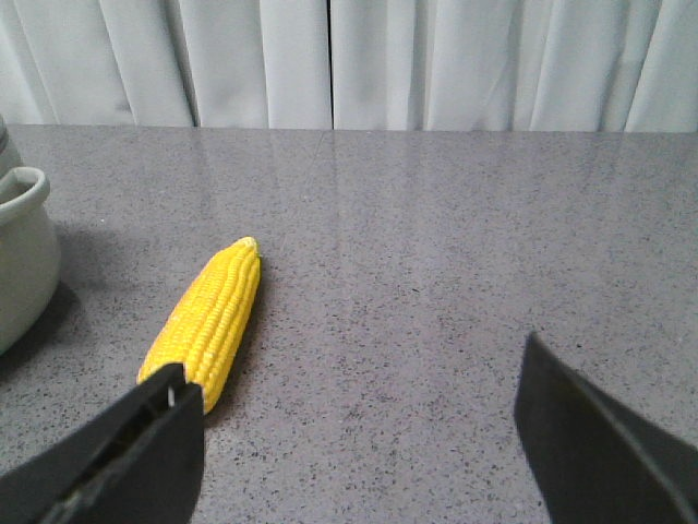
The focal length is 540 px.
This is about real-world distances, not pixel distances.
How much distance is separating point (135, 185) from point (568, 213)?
1.543 ft

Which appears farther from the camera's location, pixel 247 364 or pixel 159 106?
pixel 159 106

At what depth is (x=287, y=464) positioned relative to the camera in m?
0.31

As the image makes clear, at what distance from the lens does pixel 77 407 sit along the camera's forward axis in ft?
1.14

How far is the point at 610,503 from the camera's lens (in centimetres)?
7.8

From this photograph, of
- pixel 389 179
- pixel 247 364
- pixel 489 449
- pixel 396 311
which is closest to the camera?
pixel 489 449

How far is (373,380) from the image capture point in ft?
1.18

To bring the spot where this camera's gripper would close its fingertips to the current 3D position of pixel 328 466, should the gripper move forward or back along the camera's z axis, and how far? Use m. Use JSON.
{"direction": "forward", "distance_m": 0.192}

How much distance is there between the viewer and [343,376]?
1.195 ft

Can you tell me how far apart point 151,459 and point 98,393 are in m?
0.30

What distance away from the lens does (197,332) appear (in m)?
0.34

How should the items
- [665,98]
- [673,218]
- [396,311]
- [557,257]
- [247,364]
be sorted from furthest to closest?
[665,98]
[673,218]
[557,257]
[396,311]
[247,364]

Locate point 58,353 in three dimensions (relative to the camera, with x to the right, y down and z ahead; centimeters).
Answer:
(-20.6, 7.4, 38.9)

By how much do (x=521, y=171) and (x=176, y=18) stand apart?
48.1cm

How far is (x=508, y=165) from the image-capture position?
63.9 cm

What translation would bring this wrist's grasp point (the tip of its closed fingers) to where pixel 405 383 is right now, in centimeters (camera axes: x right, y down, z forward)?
(3.6, 5.7, 24.1)

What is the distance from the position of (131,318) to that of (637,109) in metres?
0.66

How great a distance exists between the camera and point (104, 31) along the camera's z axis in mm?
706

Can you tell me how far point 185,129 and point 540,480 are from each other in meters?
0.73

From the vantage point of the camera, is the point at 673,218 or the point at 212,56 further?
the point at 212,56

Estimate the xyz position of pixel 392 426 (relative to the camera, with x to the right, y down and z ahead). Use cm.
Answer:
(2.8, 10.8, 33.0)

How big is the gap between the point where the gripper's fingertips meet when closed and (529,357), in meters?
0.04

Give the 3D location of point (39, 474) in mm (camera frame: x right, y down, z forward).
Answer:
(-42, 31, 74)

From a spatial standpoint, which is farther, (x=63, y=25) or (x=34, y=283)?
(x=63, y=25)

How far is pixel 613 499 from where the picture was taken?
0.08 metres

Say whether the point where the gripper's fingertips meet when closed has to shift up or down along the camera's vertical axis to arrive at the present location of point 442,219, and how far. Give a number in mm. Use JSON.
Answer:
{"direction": "up", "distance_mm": 61}

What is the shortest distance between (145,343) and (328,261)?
0.17 m
